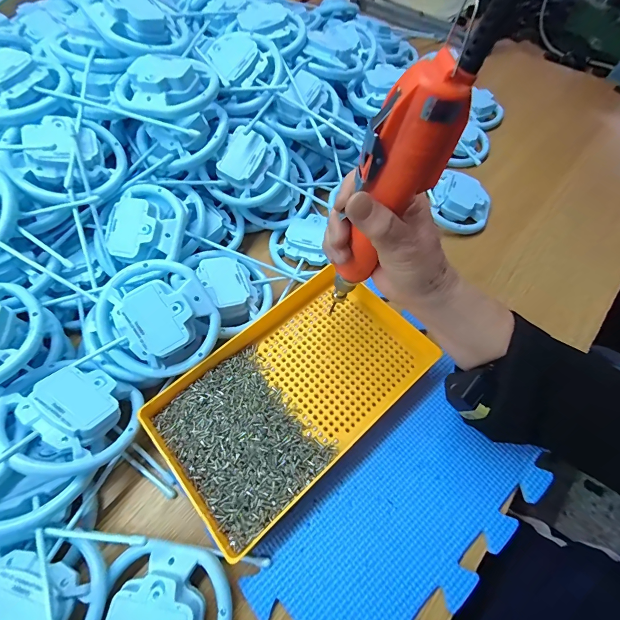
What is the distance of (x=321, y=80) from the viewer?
436mm

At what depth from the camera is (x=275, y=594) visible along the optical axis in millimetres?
263

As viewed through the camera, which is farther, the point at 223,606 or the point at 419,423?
the point at 419,423

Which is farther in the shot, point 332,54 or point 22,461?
point 332,54

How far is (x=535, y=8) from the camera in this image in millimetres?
860

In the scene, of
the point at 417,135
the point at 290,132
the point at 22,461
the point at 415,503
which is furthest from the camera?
the point at 290,132

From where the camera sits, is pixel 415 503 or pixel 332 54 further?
pixel 332 54

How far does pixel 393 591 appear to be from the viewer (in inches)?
10.45

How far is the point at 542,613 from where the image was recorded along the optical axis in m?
0.365

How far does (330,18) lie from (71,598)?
2.986 ft

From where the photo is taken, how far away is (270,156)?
0.400 meters

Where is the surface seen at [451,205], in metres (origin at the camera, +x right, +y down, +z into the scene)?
(0.185, -0.136, 0.447)

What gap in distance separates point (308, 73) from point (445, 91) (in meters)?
0.336

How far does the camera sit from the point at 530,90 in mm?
735

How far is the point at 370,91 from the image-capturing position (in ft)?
1.522

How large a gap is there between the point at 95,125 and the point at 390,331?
15.00 inches

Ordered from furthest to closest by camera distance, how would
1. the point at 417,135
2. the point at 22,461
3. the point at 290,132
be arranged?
1. the point at 290,132
2. the point at 22,461
3. the point at 417,135

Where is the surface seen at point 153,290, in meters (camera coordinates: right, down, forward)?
(-0.133, -0.017, 0.291)

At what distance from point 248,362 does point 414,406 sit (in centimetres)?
16.7

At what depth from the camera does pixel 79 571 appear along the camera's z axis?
0.831 ft

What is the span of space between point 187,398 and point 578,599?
45.5cm

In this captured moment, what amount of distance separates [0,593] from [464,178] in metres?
0.600

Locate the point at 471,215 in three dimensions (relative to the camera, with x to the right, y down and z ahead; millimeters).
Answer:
(217, -127, 460)
